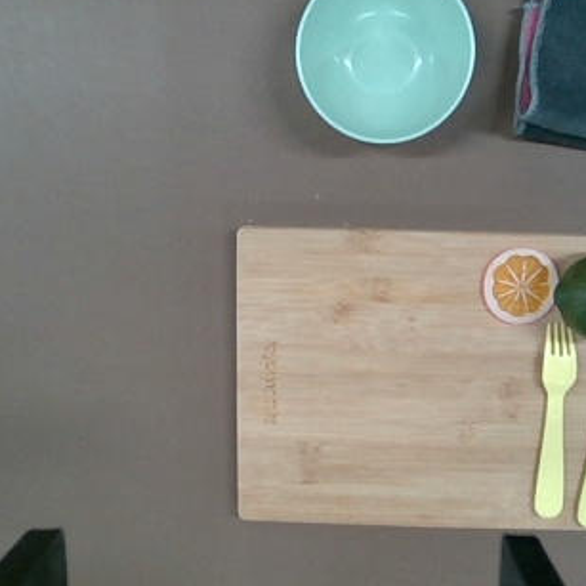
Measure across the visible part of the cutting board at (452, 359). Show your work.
Actual span ~ 23.6 cm
Opposite edges: (449, 526), (456, 234)
Span in the image = sqrt((456 - 449)**2 + (526 - 234)**2) = 292 px
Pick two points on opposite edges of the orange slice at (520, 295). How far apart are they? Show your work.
Actual span ~ 5.6 cm
Opposite edges: (520, 249), (520, 323)
Span in the image = 323 - 249 = 74 px
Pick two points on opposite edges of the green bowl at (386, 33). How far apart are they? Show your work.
Actual span ~ 12.1 cm
Opposite edges: (296, 50), (474, 50)
Span in the image = 474 - 296 = 178 px
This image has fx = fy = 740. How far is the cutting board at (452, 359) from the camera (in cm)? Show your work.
Depth = focal length * actual span / span in the image = 740 * 23.6 / 292 = 59.8 cm
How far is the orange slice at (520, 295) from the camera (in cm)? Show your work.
Depth = focal length * actual span / span in the image = 740 * 5.6 / 74 = 56.0 cm
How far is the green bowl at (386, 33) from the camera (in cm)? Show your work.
Depth = focal length * actual span / span in the image = 740 * 12.1 / 178 = 50.3 cm
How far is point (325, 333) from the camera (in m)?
0.569
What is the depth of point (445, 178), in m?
0.559
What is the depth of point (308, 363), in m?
0.574
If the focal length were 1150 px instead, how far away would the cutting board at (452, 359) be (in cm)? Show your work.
Depth = focal length * actual span / span in the image = 1150 * 23.6 / 292 = 92.9 cm
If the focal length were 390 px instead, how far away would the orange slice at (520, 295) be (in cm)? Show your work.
Depth = focal length * actual span / span in the image = 390 * 5.6 / 74 = 29.5 cm
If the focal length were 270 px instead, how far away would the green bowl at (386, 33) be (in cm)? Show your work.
Depth = focal length * actual span / span in the image = 270 * 12.1 / 178 = 18.4 cm
